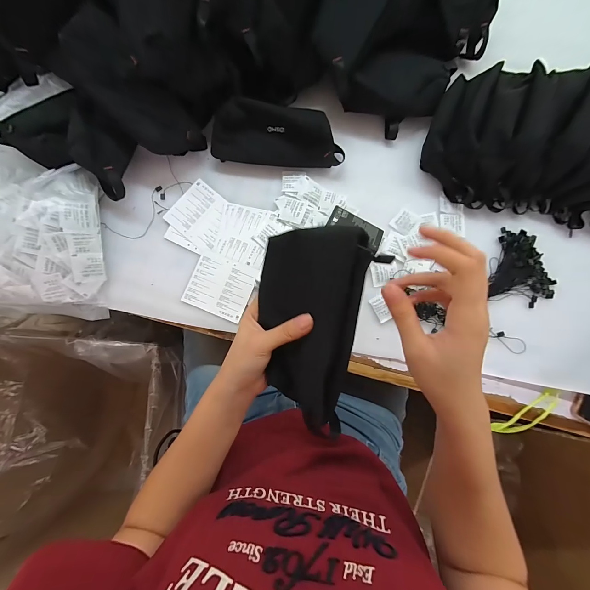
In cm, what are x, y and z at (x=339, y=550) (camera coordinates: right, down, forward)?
(3.5, 20.1, 21.7)

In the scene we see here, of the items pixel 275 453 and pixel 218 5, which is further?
pixel 218 5

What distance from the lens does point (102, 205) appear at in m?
0.46

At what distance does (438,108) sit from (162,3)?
0.41m

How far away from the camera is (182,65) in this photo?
383 millimetres

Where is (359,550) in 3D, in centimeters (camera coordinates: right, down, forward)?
(5.1, 20.2, 21.9)

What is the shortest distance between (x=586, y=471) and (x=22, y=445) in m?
1.41

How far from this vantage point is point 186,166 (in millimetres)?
473

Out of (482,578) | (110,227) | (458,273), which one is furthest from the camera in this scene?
(110,227)

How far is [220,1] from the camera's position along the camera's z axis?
370 millimetres

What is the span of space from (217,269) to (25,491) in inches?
35.83

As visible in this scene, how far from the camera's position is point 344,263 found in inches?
8.61

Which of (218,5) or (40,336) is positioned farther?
(40,336)

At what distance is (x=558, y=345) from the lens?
0.42 meters

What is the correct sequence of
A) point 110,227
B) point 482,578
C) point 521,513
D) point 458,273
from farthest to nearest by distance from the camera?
point 521,513
point 110,227
point 482,578
point 458,273

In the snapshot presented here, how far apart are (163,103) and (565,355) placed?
0.71 metres

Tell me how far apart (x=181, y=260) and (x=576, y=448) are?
44.34 inches

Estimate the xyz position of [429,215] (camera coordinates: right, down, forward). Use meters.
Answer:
(0.219, -0.130, 0.451)

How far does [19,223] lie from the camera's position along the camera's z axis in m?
0.38

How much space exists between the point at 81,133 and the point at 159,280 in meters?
0.24

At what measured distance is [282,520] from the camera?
238 millimetres

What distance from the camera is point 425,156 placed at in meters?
0.46

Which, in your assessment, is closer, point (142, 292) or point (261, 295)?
point (261, 295)
